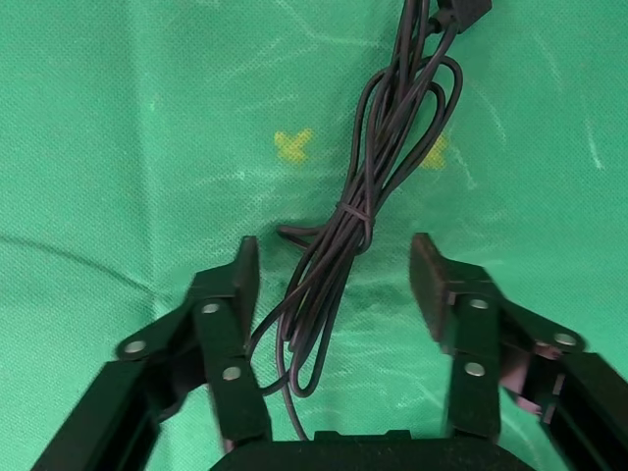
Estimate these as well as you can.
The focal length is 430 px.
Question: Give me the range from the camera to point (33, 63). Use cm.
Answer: Around 15.5 centimetres.

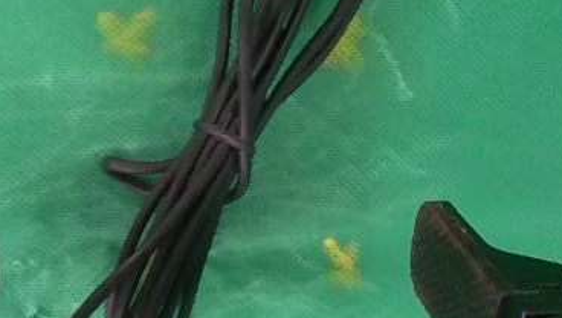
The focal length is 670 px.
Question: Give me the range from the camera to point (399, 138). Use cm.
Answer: Around 19.1 centimetres.

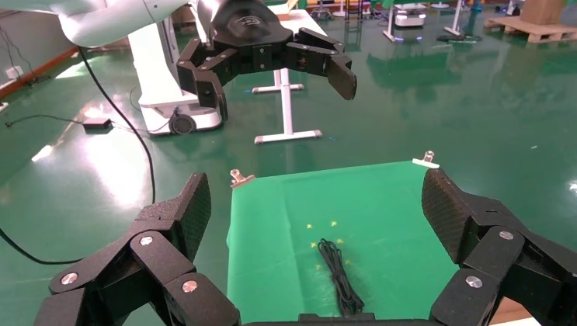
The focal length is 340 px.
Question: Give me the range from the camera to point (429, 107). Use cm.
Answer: Around 199.0 centimetres.

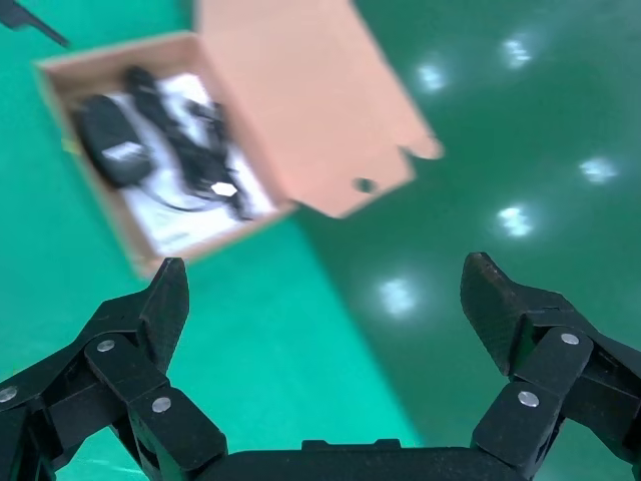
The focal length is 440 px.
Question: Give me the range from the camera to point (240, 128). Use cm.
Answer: Around 53.9 centimetres.

